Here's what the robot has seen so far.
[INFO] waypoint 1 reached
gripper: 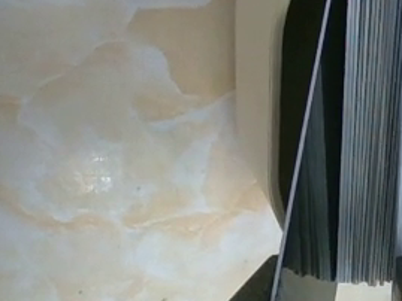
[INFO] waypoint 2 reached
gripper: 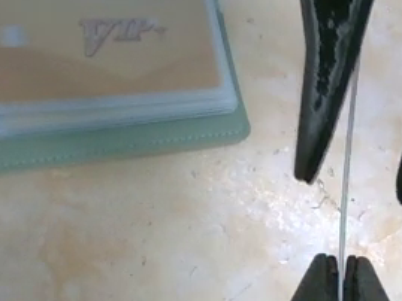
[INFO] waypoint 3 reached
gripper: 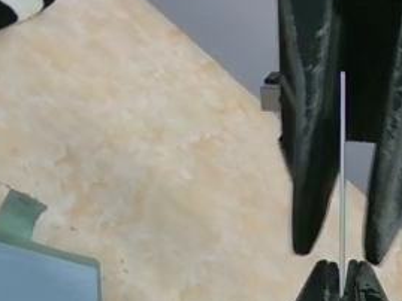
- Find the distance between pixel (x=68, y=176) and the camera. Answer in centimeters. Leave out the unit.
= 47.3
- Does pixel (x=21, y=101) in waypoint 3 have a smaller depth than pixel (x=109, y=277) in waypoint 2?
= Nope
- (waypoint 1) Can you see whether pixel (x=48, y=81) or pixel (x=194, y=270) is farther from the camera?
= pixel (x=194, y=270)
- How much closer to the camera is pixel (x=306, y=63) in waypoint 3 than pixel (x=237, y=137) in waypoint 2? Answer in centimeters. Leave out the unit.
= 11.0
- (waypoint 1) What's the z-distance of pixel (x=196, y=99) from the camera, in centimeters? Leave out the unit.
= 18.1
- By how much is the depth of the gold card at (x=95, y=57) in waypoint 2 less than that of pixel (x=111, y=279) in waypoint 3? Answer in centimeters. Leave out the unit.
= 16.1
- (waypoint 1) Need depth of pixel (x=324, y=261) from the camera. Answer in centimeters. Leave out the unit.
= 14.0
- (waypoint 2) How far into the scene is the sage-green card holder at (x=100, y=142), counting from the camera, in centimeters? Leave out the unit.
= 26.1
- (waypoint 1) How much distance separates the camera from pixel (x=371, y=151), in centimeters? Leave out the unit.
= 13.2
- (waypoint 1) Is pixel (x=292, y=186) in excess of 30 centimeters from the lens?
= Nope
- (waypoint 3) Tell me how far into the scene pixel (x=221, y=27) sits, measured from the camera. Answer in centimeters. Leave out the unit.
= 79.8
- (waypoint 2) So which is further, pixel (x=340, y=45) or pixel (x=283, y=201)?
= pixel (x=283, y=201)
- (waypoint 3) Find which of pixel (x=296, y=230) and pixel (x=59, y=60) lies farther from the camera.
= pixel (x=59, y=60)
